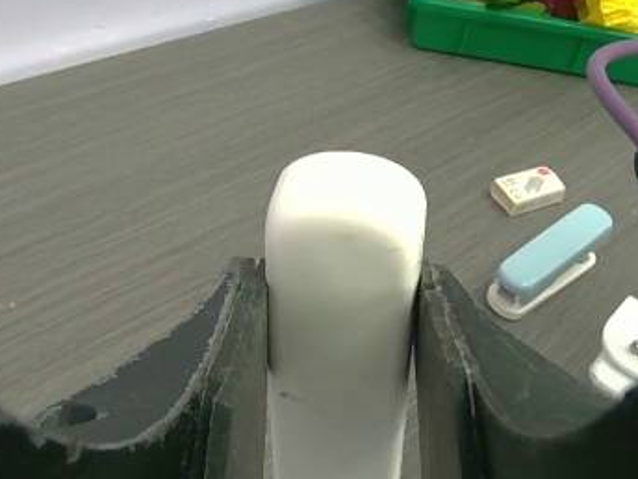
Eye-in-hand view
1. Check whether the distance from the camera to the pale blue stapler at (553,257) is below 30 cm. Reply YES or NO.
NO
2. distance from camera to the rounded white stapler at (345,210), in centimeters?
12.2 cm
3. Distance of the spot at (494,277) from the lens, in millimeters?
524 mm
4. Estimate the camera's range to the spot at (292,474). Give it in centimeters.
16.2 cm
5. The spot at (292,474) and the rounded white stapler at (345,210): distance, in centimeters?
6.9 cm
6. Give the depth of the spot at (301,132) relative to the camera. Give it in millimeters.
619 mm
